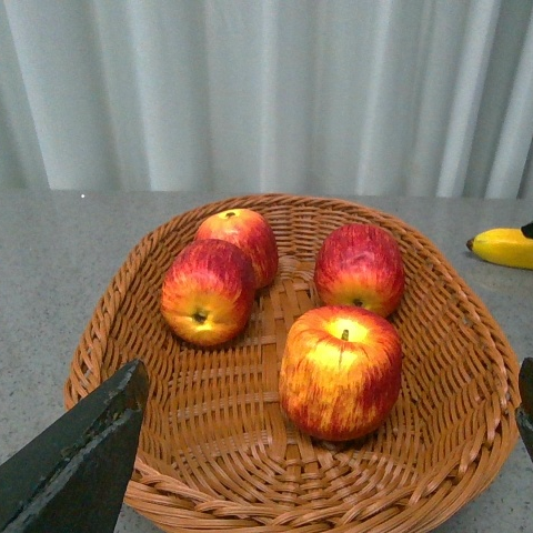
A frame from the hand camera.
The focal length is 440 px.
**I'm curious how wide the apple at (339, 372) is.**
0.064 m

